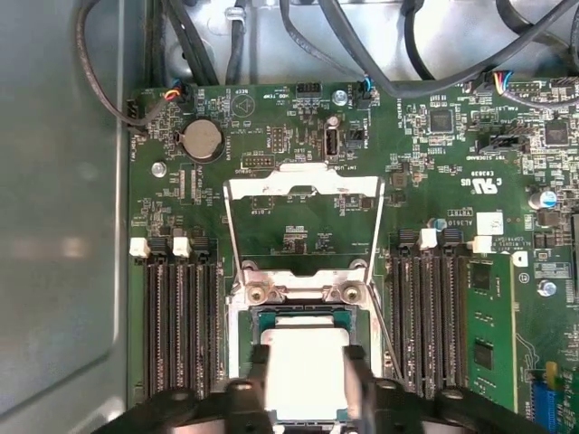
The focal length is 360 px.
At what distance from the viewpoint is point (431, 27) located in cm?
20.0

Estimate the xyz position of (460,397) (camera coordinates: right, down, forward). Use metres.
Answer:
(0.050, 0.051, 0.103)

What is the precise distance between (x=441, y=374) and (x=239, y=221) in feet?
0.409

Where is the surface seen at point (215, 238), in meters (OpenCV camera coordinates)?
(-0.036, 0.009, 0.184)

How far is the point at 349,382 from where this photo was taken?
13.4 centimetres

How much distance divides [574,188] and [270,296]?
16.3 centimetres

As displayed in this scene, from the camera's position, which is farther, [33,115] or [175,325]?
[175,325]

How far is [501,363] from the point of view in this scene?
0.488 ft

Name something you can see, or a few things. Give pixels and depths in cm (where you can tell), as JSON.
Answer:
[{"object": "green motherboard", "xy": [434, 163], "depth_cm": 18.2}, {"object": "cpu cover", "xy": [303, 177]}]

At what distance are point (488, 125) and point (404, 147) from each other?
0.044 m

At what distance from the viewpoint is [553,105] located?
0.555 feet

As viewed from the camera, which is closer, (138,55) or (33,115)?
(33,115)

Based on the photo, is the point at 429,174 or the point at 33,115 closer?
the point at 33,115

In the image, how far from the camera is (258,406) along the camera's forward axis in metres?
0.100

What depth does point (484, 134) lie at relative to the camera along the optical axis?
18.2 centimetres

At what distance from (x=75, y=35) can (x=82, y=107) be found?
2.9 cm

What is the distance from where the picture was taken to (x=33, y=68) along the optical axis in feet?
0.409

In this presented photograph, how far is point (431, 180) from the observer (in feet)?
0.597
